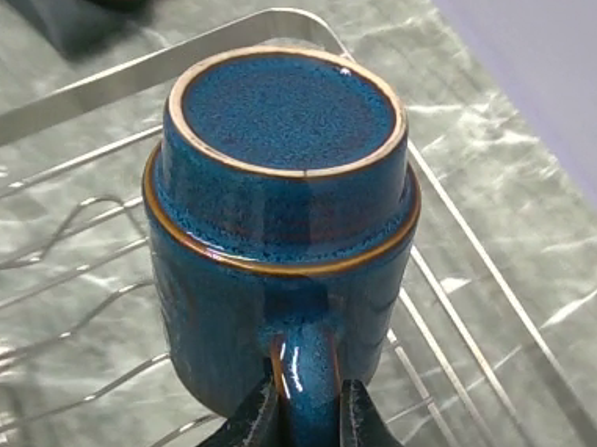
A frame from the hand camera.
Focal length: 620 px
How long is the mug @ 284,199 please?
0.092 m
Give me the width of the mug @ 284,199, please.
0.058 m
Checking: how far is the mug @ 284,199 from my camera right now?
0.117 m
